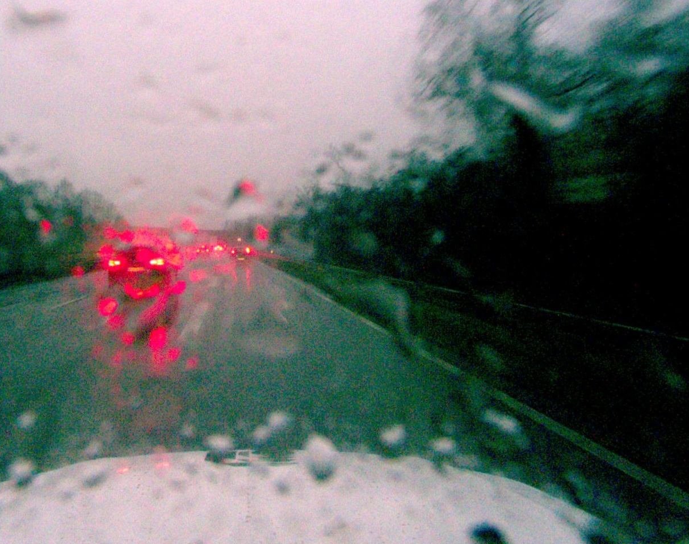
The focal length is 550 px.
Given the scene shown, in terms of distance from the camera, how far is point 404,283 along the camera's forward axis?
3389 centimetres

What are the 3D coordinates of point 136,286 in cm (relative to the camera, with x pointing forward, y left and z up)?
(1452, 580, -42)

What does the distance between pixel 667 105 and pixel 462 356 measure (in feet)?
12.2

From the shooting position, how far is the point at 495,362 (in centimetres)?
744

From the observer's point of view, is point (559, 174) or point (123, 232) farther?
point (123, 232)

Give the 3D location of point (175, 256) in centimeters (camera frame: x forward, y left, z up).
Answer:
(1491, 479, 41)

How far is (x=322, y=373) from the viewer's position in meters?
6.76

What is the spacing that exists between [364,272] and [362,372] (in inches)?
1351

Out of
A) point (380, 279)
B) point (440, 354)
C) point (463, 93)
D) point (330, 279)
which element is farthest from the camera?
point (380, 279)

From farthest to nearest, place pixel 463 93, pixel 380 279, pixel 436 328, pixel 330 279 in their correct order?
pixel 380 279 → pixel 330 279 → pixel 436 328 → pixel 463 93

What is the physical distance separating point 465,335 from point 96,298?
10.2 m

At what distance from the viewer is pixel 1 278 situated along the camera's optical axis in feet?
68.7

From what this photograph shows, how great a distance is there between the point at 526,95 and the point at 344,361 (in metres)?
3.93

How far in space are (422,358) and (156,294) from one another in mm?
9456

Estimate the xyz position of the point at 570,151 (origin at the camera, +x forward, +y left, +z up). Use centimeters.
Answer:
(699, -256, 141)

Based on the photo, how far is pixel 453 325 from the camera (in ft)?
34.8

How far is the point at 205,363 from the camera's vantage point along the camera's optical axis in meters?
7.11

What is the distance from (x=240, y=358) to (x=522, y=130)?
4.51m

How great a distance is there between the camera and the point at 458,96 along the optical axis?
23.1 feet

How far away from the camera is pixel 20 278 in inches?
863

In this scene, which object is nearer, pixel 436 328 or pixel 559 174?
pixel 559 174

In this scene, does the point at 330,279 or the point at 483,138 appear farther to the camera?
the point at 330,279

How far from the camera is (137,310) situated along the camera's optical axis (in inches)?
573
